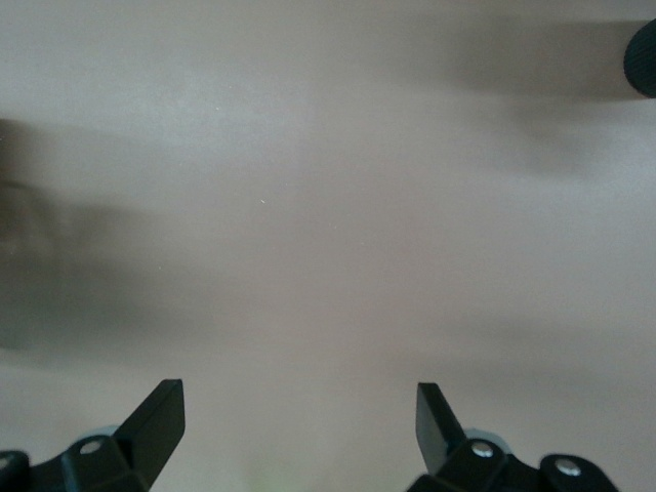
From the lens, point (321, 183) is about 21.9 inches away.
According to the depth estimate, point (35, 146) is 22.9 inches from the camera.
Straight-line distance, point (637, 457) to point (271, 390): 21.3 inches.
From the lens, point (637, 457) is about 22.5 inches away.
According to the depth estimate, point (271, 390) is 23.6 inches from the camera.
